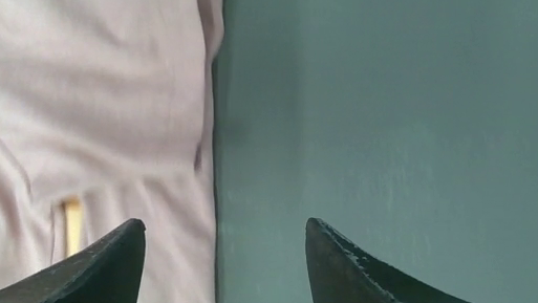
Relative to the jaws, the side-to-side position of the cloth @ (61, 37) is 90 millimeters left.
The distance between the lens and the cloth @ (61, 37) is 221 millimeters.
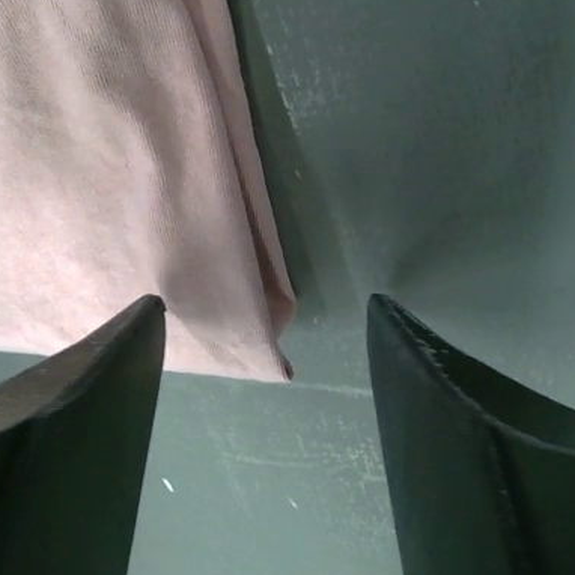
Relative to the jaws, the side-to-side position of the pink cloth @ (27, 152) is 55 millimeters left.
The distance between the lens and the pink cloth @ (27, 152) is 137 millimeters.
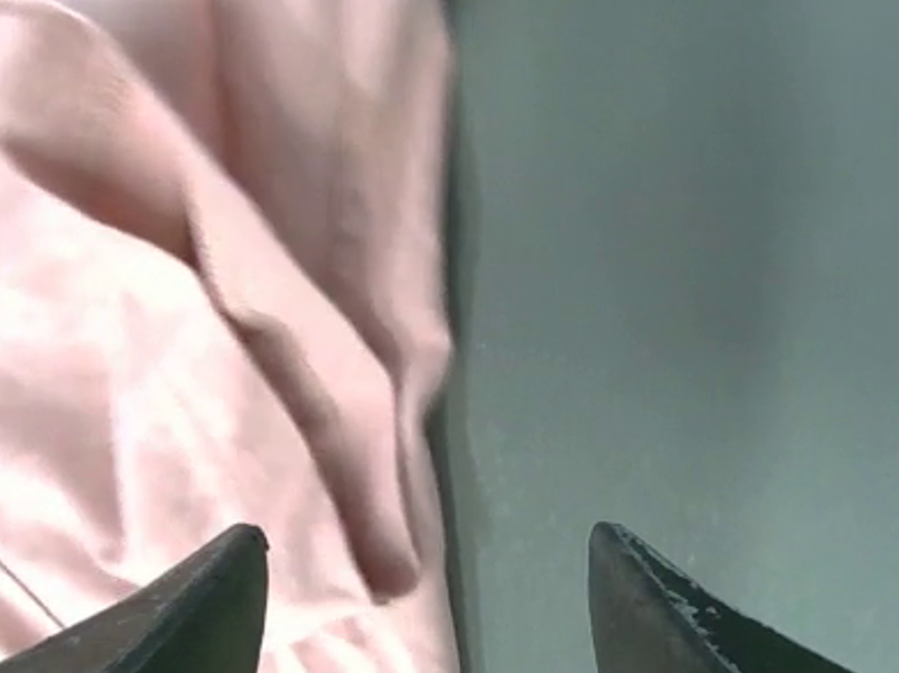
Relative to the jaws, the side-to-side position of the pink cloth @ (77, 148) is 78 millimeters left.
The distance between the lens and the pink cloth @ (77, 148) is 197 millimeters.
